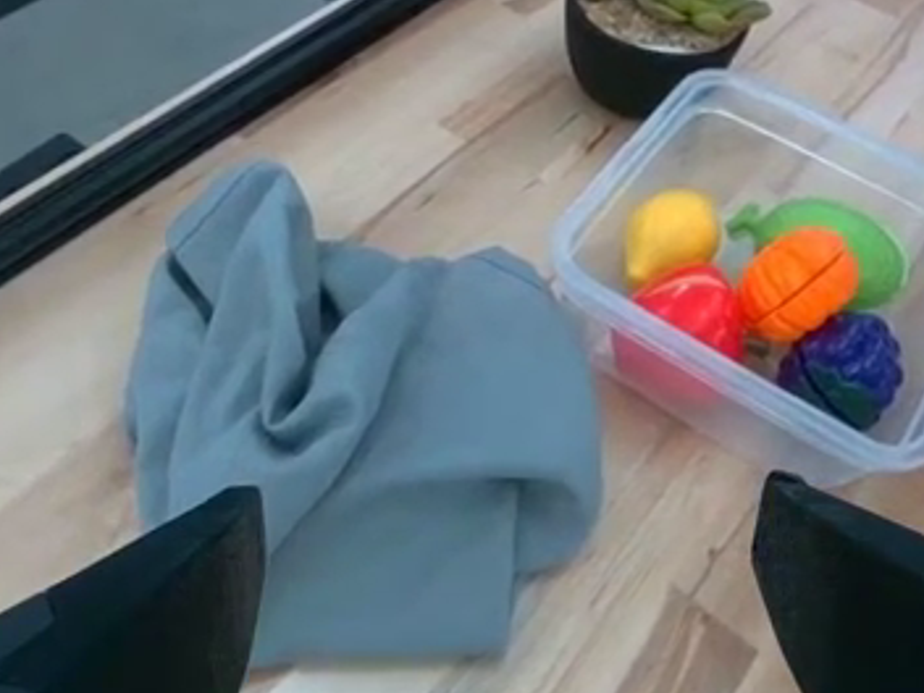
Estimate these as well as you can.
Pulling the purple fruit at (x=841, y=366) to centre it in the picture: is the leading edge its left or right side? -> left
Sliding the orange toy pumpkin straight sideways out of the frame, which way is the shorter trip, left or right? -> right
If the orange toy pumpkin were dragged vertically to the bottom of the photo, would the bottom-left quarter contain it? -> no
